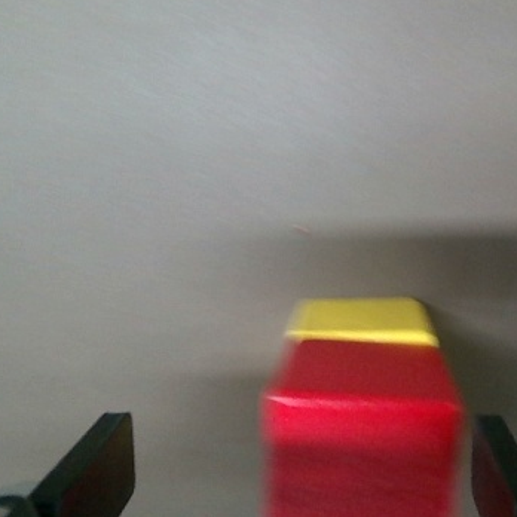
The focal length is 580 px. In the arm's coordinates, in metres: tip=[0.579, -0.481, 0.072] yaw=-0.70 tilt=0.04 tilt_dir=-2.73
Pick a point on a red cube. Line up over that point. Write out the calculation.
Red cube: pixel (361, 462)
Spot straight below the gripper: (304, 427)
Offset right in the image ≈ 0.016 m
Offset up in the image ≈ -0.004 m
Image right, in the arm's axes = (cos(yaw), sin(yaw)) = (cos(-0.70), sin(-0.70)) = (0.765, -0.644)
Image up, in the arm's axes = (-sin(yaw), cos(yaw)) = (0.644, 0.765)
Move = offset right * image right + offset up * image up = 0.016 * (0.765, -0.644) + (-0.004) * (0.644, 0.765) = (0.010, -0.013) m
New position = tip + move = (0.579, -0.481) + (0.010, -0.013) = (0.589, -0.494) m
Length of the move = sqrt(0.010^2 + (-0.013)^2) = 0.016 m
Lined up already (within 0.02 m)? 0.016 < 0.02, so yes
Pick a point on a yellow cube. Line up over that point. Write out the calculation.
Yellow cube: pixel (361, 320)
Spot straight below the gripper: (304, 427)
Offset right in the image ≈ 0.018 m
Offset up in the image ≈ 0.015 m
Image right, in the arm's axes = (cos(yaw), sin(yaw)) = (cos(-0.70), sin(-0.70)) = (0.765, -0.644)
Image up, in the arm's axes = (-sin(yaw), cos(yaw)) = (0.644, 0.765)
Move = offset right * image right + offset up * image up = 0.018 * (0.765, -0.644) + 0.015 * (0.644, 0.765) = (0.023, 0.000) m
New position = tip + move = (0.579, -0.481) + (0.023, 0.000) = (0.602, -0.481) m
Length of the move = sqrt(0.023^2 + 0.000^2) = 0.023 m
Lined up already (within 0.02 m)? 0.023 >= 0.02, so no
